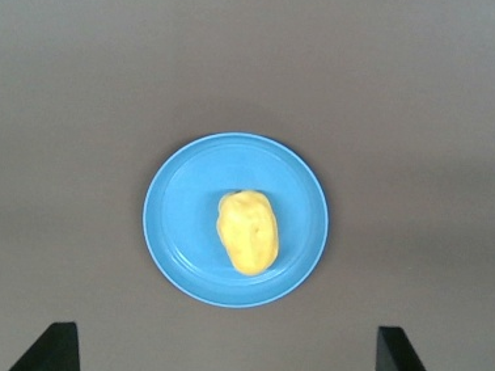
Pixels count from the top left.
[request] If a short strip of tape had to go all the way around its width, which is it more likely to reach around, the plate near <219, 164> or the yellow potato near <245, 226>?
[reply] The yellow potato
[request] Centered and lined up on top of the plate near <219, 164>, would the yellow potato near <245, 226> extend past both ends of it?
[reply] No
